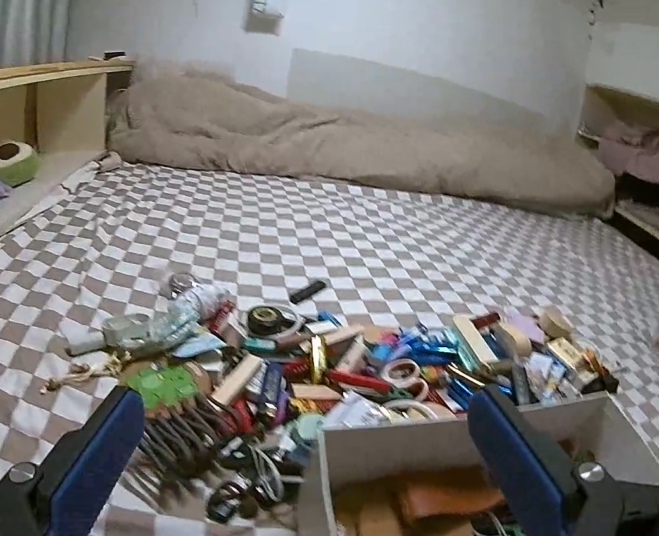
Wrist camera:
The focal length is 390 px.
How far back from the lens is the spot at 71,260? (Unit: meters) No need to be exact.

0.53

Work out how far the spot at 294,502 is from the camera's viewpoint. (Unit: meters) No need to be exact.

0.29

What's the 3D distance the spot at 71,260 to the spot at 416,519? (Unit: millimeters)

594

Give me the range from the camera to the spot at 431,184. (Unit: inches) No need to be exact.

48

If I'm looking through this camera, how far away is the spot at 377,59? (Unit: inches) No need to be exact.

52

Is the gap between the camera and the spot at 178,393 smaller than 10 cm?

No.

